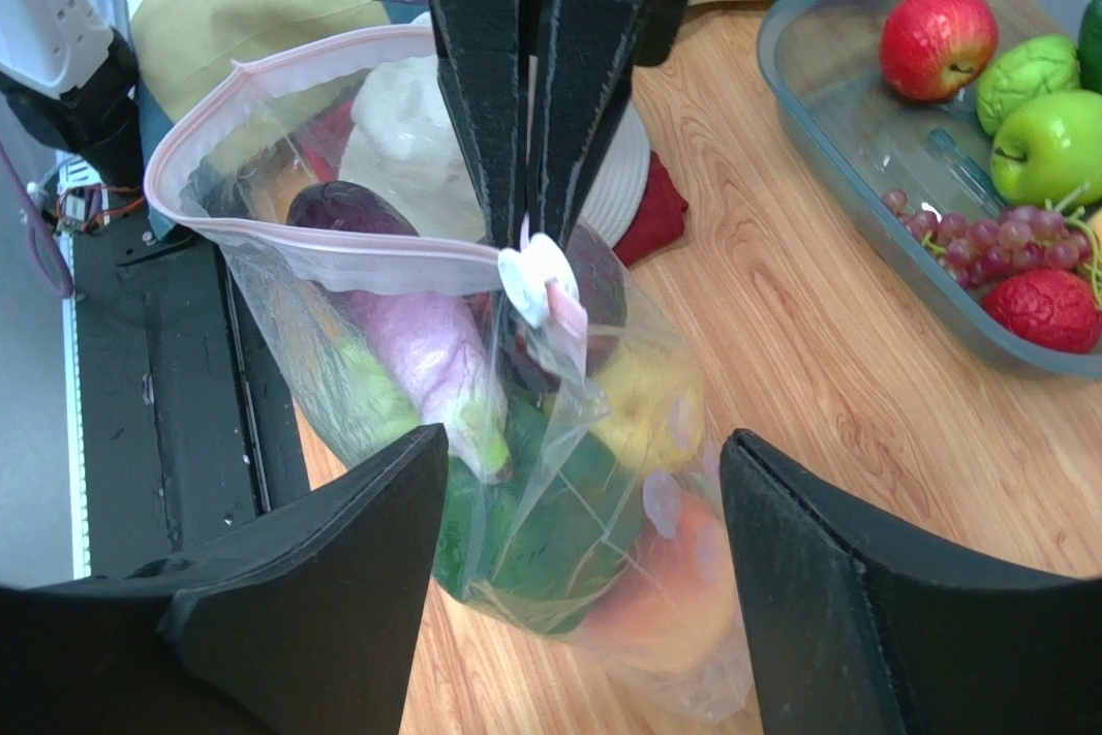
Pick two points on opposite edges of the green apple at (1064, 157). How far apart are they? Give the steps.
True size ≈ 7.9 cm
Opposite edges: (1063, 90), (1065, 204)
Apparent size = √((1065 - 1063)² + (204 - 90)²) = 114 px
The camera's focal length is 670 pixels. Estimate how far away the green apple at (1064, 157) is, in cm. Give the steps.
Distance = focal length × true size / apparent size = 670 × 7.9 / 114 = 46.4 cm
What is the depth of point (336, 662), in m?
0.086
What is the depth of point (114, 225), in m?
0.572
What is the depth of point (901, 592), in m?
0.063
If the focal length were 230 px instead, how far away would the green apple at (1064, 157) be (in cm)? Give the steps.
Distance = focal length × true size / apparent size = 230 × 7.9 / 114 = 15.9 cm
